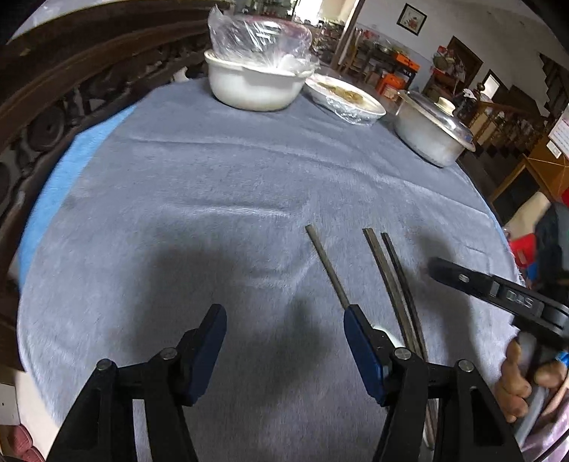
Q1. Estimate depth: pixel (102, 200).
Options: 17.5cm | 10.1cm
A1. 17.5cm

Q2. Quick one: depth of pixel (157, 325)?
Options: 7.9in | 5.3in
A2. 5.3in

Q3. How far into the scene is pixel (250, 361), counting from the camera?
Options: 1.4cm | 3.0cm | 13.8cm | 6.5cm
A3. 13.8cm

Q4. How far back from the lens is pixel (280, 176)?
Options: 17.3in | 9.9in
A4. 9.9in

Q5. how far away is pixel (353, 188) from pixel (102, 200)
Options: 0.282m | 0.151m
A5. 0.282m

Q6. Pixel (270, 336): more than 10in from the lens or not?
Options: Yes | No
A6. No

